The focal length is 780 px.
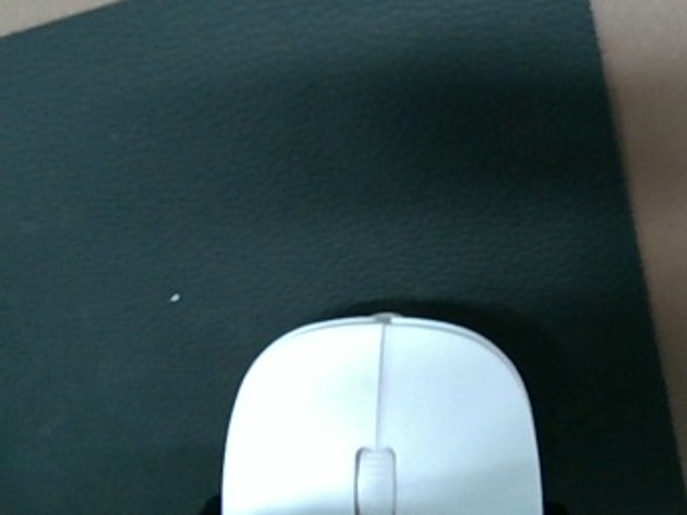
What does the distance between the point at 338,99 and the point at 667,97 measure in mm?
58

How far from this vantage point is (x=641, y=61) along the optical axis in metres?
0.127

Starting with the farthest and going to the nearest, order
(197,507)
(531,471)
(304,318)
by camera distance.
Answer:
(197,507) > (304,318) > (531,471)

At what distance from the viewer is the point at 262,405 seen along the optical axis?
0.465 ft

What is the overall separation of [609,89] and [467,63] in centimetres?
2.5

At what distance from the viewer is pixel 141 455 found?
0.178 meters

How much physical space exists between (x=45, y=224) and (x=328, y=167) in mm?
61

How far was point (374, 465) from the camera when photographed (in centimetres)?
13.9

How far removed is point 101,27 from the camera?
0.487 feet

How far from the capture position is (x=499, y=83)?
134 mm

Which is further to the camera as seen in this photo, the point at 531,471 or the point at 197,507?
the point at 197,507

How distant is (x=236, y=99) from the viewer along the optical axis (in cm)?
14.6

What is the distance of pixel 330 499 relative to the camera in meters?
0.140

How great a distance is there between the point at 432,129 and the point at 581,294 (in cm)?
4.1

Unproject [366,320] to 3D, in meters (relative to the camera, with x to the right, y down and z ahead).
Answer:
(0.004, 0.011, 0.142)

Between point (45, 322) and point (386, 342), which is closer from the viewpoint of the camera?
point (386, 342)

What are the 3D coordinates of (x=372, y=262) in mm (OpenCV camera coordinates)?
(6, 1, 150)
